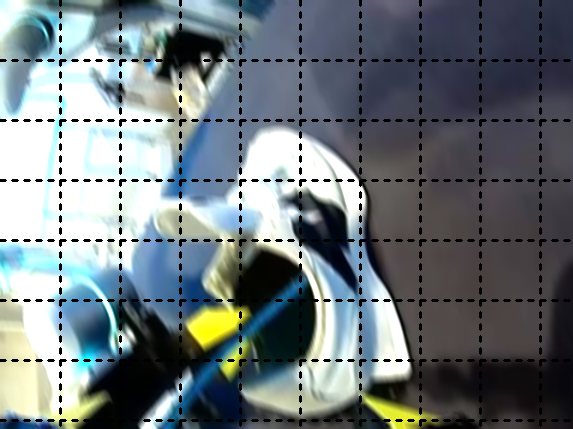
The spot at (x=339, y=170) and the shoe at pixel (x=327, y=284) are 0.12 meters apart.
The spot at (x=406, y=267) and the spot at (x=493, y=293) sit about 0.08 meters from each other.
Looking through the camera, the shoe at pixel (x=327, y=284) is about 0.22 meters away.
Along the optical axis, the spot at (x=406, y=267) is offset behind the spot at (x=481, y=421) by 0.08 meters.
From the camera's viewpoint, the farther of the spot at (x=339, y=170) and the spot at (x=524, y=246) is the spot at (x=339, y=170).
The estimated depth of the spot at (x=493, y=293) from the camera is 0.19 meters.
